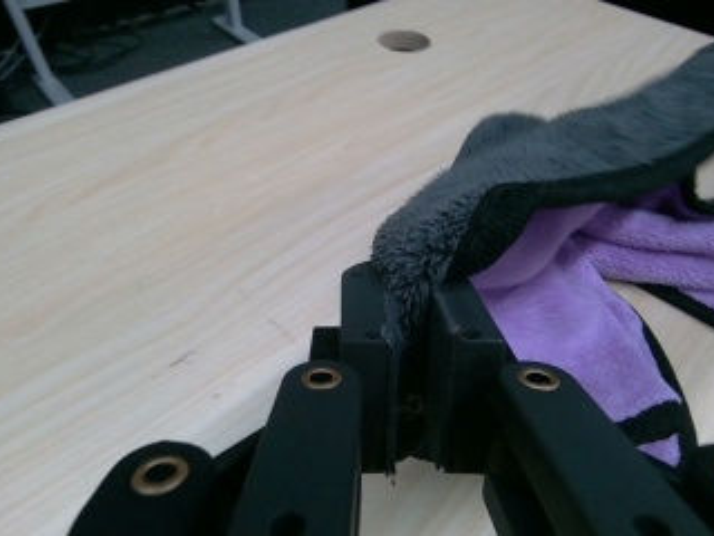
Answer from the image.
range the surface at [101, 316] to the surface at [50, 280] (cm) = 4.2
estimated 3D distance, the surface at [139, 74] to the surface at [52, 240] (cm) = 185.1
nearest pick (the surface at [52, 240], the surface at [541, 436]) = surface at [541, 436]
